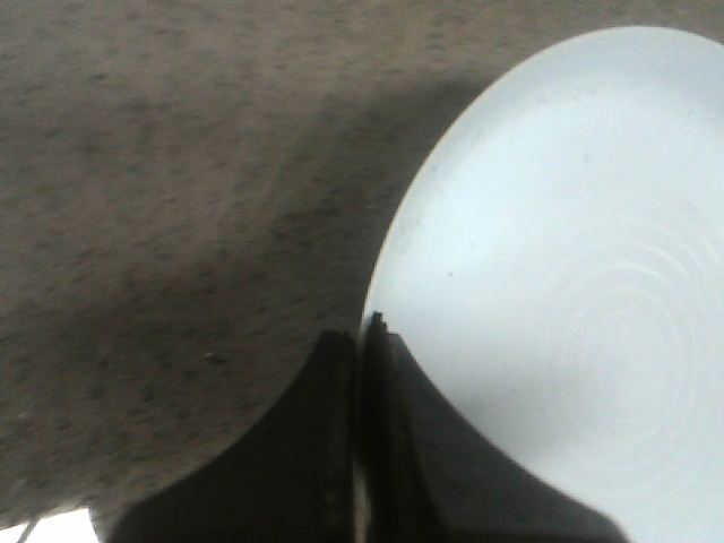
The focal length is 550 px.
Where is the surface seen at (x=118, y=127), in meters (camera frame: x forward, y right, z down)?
(0.204, -0.089, -0.044)

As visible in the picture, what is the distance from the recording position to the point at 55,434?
18.2cm

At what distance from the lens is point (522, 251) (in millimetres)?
162

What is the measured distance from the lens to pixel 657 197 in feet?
0.590

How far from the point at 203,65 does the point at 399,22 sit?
89mm

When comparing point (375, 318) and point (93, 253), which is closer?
point (375, 318)

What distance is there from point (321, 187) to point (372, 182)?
0.87 inches

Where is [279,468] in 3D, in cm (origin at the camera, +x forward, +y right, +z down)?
(6.6, -1.0, 2.6)

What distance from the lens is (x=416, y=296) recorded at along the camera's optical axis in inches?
5.82

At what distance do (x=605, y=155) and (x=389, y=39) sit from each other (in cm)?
11.5

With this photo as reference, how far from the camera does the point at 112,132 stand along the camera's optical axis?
0.203 meters

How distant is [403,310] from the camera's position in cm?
14.6

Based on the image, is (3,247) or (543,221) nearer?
(543,221)

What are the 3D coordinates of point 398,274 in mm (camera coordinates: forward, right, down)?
(146, 9, 7)

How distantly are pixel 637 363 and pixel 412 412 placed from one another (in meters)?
0.123

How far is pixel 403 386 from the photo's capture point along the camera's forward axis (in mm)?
92

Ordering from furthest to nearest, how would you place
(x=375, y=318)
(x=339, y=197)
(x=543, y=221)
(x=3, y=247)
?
1. (x=339, y=197)
2. (x=3, y=247)
3. (x=543, y=221)
4. (x=375, y=318)

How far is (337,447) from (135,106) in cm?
17.6

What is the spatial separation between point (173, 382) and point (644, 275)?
0.161m

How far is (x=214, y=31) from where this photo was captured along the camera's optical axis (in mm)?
221

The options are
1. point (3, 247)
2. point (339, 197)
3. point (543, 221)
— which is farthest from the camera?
point (339, 197)

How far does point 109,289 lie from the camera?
194 mm

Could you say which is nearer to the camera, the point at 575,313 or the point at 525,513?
the point at 525,513
